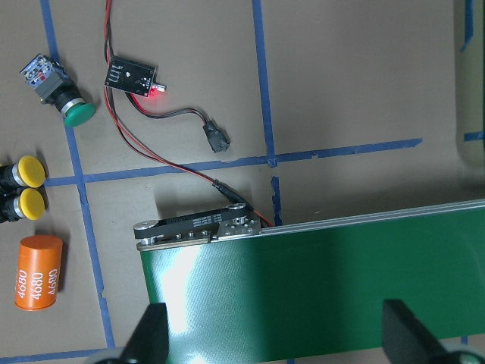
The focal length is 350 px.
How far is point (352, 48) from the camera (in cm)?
41.1
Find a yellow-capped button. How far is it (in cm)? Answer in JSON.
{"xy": [31, 201], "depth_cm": 41.8}
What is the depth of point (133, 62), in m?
0.398
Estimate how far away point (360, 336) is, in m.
0.394
